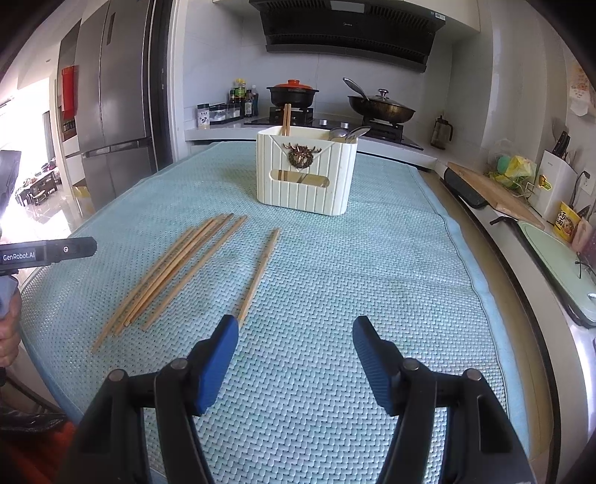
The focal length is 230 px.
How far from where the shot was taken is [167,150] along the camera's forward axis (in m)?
0.812

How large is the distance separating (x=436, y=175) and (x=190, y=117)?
3.463 ft

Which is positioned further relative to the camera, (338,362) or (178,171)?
(178,171)

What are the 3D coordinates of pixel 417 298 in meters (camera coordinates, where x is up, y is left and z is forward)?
(-0.048, -0.147, 0.242)

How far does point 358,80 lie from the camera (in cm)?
97.3

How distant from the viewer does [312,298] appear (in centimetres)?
24.2

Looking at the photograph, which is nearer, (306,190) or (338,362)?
(338,362)

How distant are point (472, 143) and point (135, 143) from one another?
1585 millimetres

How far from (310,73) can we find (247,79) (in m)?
0.387

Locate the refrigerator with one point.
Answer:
[112,112]

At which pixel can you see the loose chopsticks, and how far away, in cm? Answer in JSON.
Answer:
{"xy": [168, 276], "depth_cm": 24.7}

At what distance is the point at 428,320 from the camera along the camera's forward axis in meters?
0.219

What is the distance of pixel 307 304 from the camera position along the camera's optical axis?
23.5 cm

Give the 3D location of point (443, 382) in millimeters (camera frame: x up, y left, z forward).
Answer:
(-47, -56, 63)

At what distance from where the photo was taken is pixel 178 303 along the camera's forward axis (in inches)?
8.75

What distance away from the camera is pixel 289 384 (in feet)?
0.547

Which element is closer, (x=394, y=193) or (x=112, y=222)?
(x=112, y=222)

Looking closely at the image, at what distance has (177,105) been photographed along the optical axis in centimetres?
69.8

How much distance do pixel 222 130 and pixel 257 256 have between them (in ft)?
2.479
